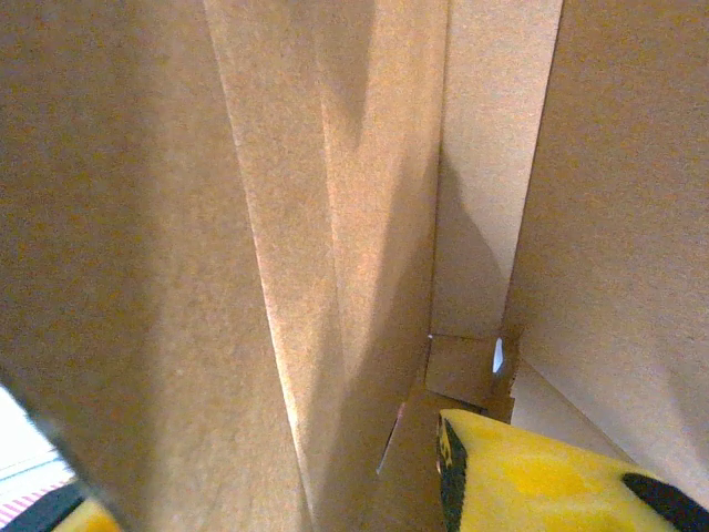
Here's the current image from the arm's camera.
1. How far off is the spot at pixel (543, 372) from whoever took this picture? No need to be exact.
22cm
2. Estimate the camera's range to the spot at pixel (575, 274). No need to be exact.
18cm
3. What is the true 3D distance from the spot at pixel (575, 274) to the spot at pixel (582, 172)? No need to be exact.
4cm
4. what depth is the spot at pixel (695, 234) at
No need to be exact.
13cm
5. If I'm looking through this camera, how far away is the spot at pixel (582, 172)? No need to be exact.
16cm
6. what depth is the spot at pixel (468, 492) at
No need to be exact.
7cm
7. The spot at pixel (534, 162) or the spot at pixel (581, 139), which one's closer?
the spot at pixel (581, 139)
